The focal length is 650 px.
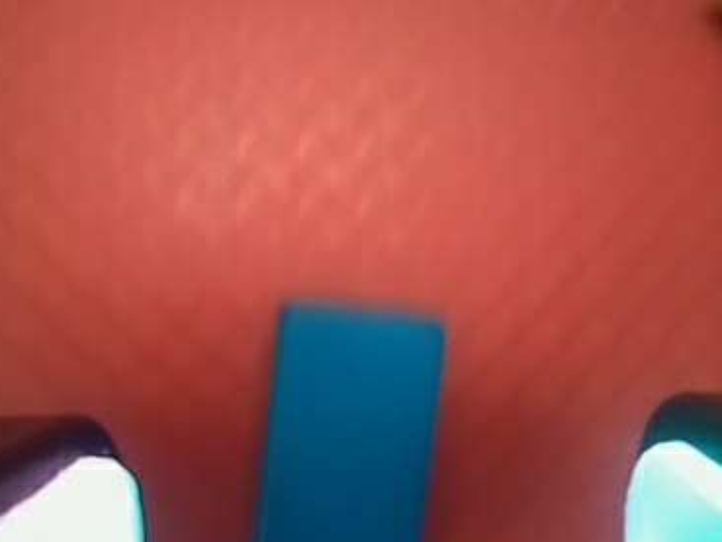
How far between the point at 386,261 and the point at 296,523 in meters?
0.050

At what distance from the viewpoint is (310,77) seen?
12.6 cm

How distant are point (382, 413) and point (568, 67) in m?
0.080

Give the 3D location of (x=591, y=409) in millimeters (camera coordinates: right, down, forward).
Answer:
(47, 29, 133)

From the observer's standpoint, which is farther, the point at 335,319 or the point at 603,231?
the point at 603,231

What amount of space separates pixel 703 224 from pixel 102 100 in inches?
4.96

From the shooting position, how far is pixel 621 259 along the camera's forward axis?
133mm

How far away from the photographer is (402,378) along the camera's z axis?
11.4 centimetres

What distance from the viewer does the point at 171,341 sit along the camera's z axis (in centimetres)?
12.3

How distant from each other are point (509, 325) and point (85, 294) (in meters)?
0.083

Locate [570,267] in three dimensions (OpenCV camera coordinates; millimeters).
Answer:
(43, -1, 132)

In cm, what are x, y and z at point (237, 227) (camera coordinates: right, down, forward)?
(-2.4, -0.8, 12.5)

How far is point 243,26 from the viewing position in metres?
0.124

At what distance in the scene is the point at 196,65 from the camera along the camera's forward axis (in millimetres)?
123

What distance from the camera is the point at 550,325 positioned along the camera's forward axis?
0.132 metres

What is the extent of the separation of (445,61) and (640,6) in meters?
0.046

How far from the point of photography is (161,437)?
0.123m

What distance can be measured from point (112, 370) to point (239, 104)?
0.185 feet

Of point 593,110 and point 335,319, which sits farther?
point 593,110

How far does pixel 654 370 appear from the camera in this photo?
0.442 feet

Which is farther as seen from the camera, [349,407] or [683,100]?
[683,100]
